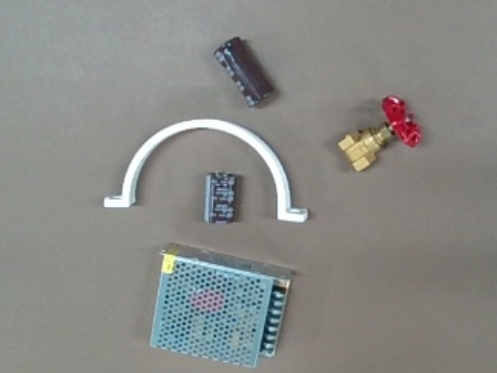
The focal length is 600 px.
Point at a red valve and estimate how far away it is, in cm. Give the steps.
Pixel: (408, 132)
Endpoints: (386, 97), (416, 145)
Size in pixels = √((416 - 386)² + (145 - 97)²) = 57 px
True size ≈ 5.2 cm
Depth = focal length · true size / size in pixels = 600 · 5.2 / 57 = 54.7 cm
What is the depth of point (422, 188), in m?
0.589
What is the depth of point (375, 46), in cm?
56.4
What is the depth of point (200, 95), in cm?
58.0
